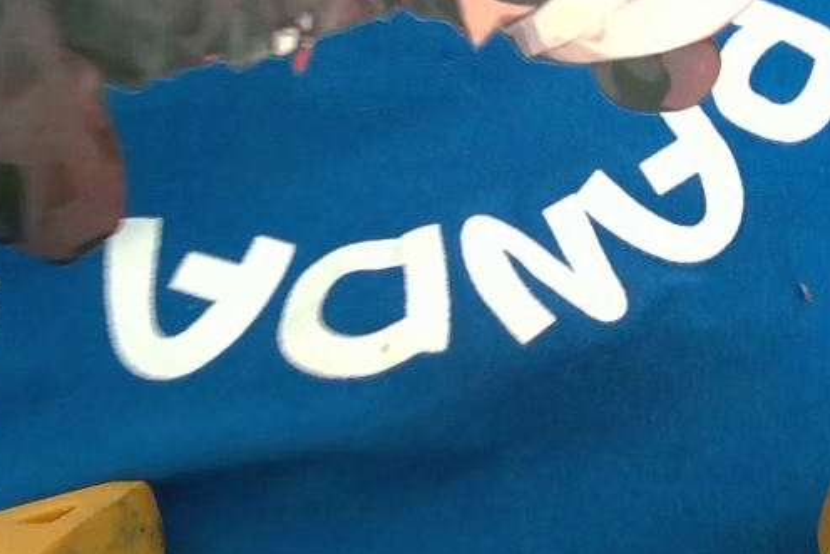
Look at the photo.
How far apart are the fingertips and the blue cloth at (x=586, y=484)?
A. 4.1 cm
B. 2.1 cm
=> B
